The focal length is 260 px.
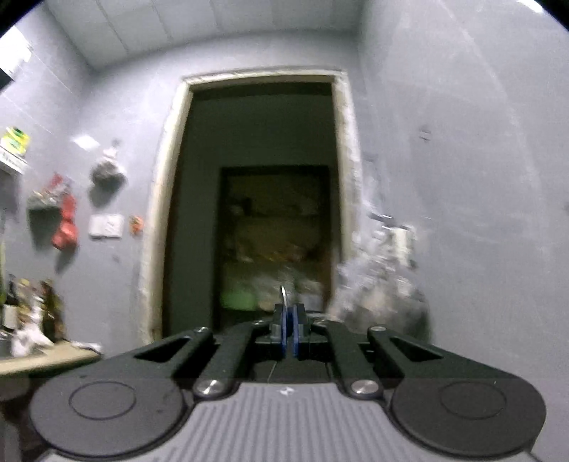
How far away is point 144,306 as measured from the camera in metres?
0.841

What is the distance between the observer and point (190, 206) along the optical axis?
2.130 m

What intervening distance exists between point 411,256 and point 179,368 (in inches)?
27.37

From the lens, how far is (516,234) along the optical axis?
10.84 inches

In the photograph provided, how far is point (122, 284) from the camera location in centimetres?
85.3

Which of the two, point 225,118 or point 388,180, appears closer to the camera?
point 388,180

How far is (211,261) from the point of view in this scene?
2057 mm

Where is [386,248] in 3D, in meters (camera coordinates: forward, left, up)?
(0.669, -0.259, 0.000)

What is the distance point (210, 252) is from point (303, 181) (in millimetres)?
1002

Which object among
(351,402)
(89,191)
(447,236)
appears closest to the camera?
(351,402)

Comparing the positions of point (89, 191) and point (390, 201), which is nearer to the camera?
point (390, 201)

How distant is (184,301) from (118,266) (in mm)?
1141

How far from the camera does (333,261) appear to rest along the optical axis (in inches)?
80.85

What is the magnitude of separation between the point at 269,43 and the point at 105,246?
4.045 ft

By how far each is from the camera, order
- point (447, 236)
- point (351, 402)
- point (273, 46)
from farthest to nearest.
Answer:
point (273, 46) > point (447, 236) > point (351, 402)

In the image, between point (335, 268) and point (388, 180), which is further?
point (335, 268)

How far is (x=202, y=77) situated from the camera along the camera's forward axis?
3.369ft

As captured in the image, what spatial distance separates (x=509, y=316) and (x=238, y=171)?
7.509 ft

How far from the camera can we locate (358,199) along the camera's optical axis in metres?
0.883

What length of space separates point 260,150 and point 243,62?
1247 mm

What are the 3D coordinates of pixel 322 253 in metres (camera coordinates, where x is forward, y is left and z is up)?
(2.127, -0.268, -0.044)

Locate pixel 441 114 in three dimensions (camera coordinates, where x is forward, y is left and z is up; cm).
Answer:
(45.5, -33.3, 29.4)

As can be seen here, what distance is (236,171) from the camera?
7.475ft
